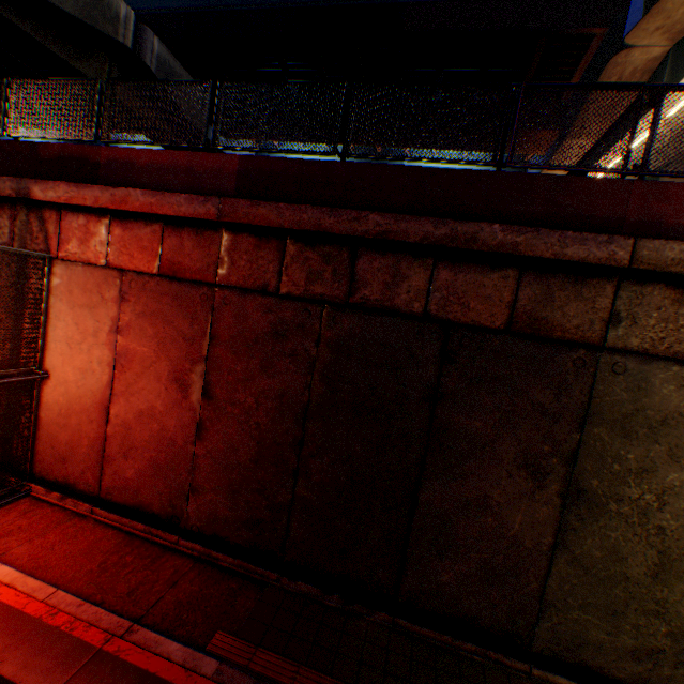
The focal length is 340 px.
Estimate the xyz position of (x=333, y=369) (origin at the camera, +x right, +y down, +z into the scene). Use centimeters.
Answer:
(-14, 46, 562)

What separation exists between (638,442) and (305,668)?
5404 mm

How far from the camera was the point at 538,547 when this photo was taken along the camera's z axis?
16.4 feet

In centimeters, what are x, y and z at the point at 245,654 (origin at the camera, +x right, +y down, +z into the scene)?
(-129, 419, 459)

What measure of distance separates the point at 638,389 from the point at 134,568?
26.8 ft

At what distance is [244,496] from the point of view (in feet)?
20.1

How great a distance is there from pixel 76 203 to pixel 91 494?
5.73m

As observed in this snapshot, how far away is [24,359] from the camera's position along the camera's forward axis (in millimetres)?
6756

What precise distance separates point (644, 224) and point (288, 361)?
18.1ft

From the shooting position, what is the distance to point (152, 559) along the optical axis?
597 cm

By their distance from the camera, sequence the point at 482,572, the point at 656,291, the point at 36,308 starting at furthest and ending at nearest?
the point at 36,308
the point at 482,572
the point at 656,291

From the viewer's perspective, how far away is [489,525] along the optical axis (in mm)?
5153

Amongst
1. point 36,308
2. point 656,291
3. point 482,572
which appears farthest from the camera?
point 36,308

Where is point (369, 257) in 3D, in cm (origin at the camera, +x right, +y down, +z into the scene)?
(44, -132, 536)

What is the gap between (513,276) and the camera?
16.0 ft

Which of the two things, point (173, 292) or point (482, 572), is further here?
point (173, 292)

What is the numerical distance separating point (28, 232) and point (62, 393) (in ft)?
11.0

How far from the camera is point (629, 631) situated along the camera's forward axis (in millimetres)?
4769

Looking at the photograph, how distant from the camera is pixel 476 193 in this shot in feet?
16.9

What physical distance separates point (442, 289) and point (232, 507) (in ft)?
17.3

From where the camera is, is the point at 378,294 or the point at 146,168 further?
the point at 146,168

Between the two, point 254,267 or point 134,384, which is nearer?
point 254,267

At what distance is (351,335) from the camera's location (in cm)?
552
